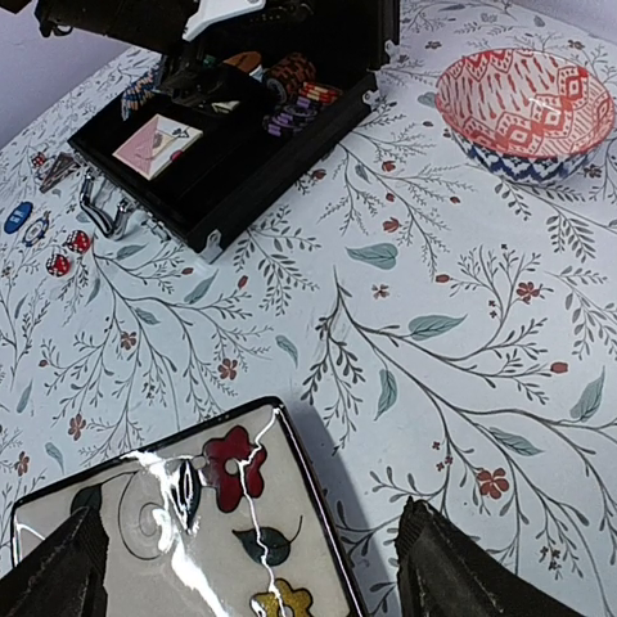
To line up with the red die at pixel (80, 243), the gripper must shift left.
The distance between the lens and the red die at pixel (80, 243) is 399 mm.
